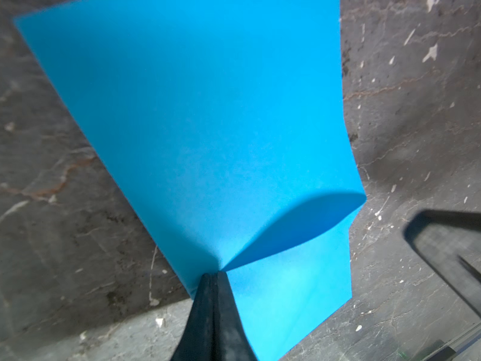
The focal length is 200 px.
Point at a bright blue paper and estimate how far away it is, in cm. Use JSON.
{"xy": [269, 189], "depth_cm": 9.1}
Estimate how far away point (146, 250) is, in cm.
8.0
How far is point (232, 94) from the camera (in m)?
0.07
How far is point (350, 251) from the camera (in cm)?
13.5
